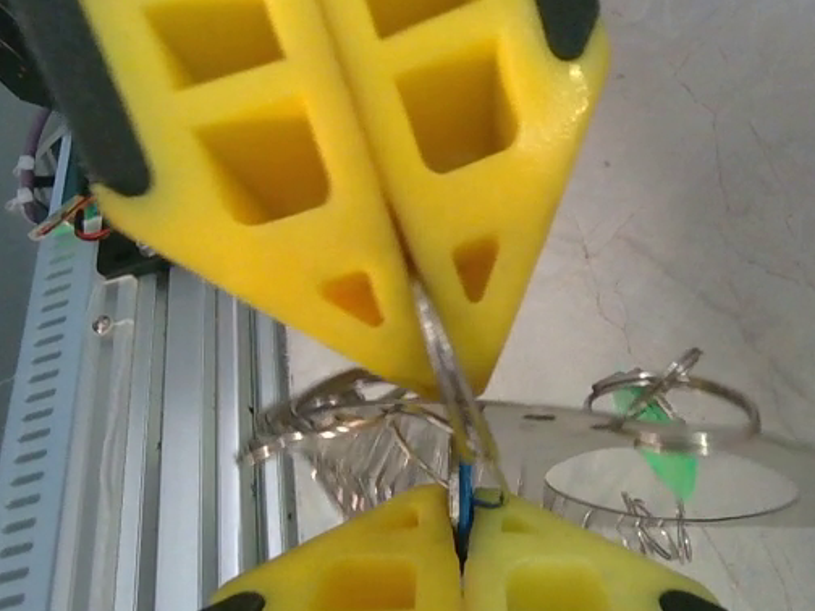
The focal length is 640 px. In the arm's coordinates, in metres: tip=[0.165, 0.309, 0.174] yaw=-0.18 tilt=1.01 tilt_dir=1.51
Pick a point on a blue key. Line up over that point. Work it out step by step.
Blue key: at (468, 492)
Spot straight below the gripper: (541, 608)
Gap right in the picture ≈ 0.003 m
Gap up in the picture ≈ 0.002 m
Picture right, in the arm's axes = (cos(yaw), sin(yaw)) = (cos(-0.18), sin(-0.18)) = (0.984, -0.179)
Picture up, in the arm's axes = (-sin(yaw), cos(yaw)) = (0.179, 0.984)
Move = gap right × picture right + gap up × picture up = 0.003 × (0.984, -0.179) + 0.002 × (0.179, 0.984) = (0.003, 0.001) m
Target = tip + move = (0.165, 0.309) + (0.003, 0.001) = (0.168, 0.310) m
Length of the move = √(0.003² + 0.001²) = 0.003 m
Lined up before the move (within 0.02 m)? 0.003 < 0.02, so yes
